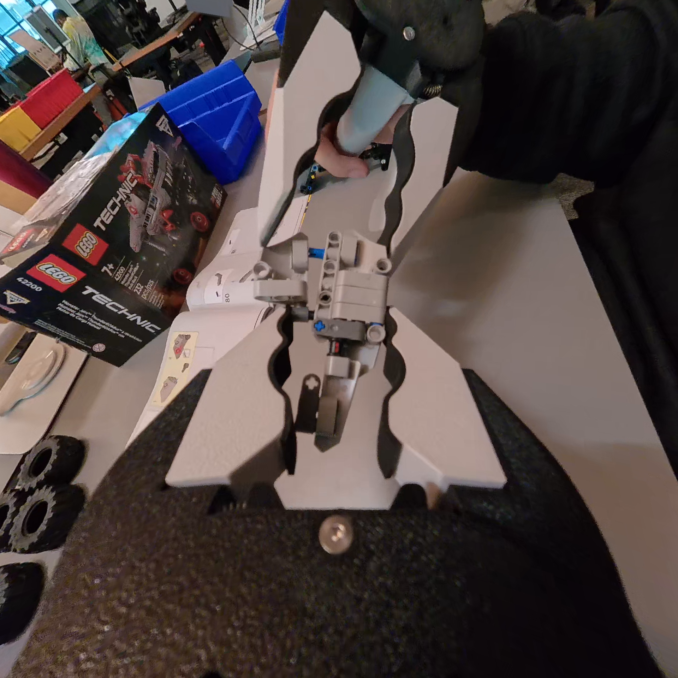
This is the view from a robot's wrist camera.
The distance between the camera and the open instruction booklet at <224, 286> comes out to 33.9 centimeters.
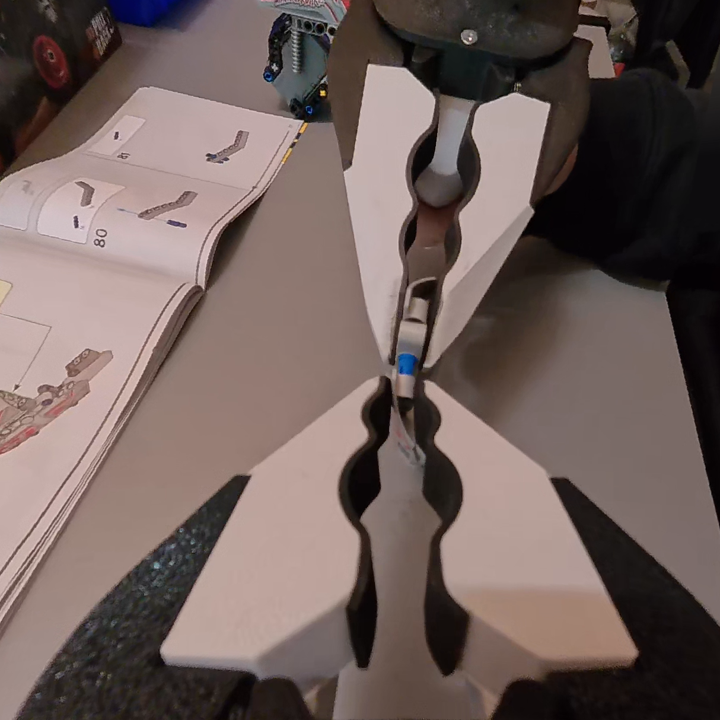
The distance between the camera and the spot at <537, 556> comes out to 7.2 centimeters.
